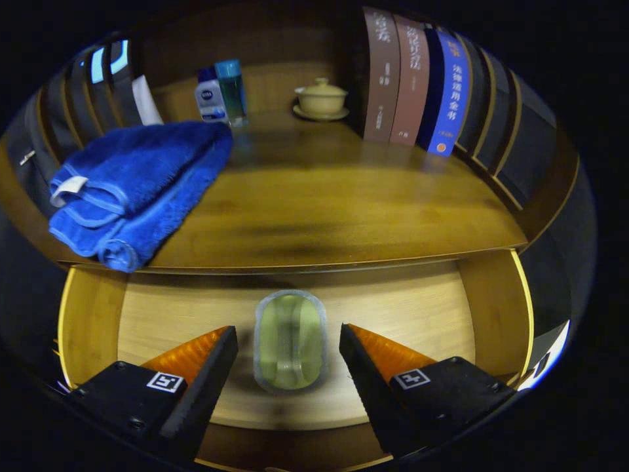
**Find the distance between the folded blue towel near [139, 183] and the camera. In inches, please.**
Approximately 4.3 inches.

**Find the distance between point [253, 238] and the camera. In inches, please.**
Approximately 5.5 inches.

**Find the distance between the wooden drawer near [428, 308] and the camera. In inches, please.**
Approximately 9.0 inches.

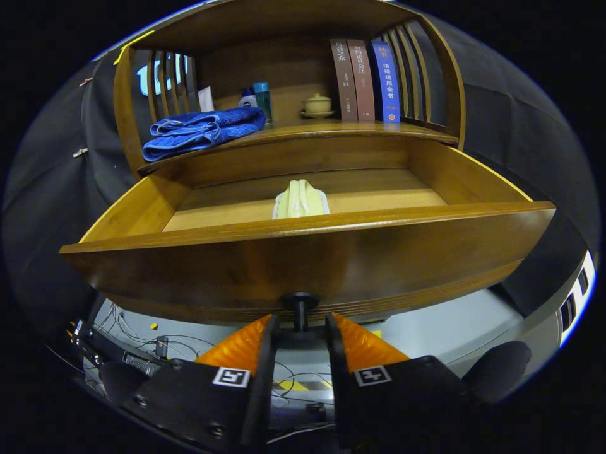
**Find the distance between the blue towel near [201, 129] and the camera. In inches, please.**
Approximately 9.7 inches.

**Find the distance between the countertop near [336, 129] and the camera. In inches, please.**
Approximately 9.7 inches.

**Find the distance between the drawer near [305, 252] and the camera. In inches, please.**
Approximately 4.4 inches.

